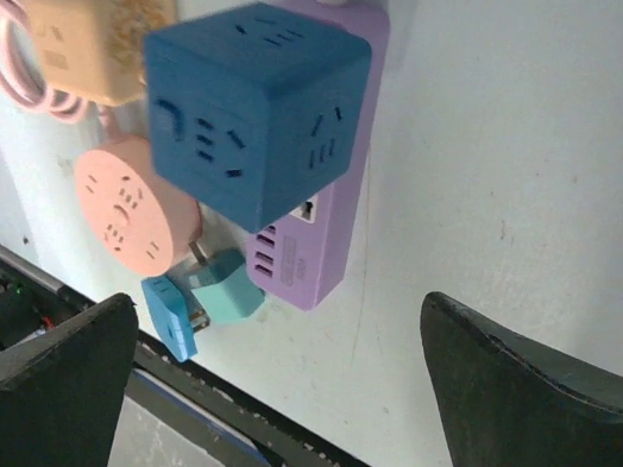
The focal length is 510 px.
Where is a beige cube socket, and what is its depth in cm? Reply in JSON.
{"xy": [98, 7], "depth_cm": 23.7}
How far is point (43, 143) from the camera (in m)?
0.438
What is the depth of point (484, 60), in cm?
19.8
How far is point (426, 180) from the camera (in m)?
0.239
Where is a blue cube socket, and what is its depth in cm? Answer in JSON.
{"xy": [255, 70], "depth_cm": 15.6}
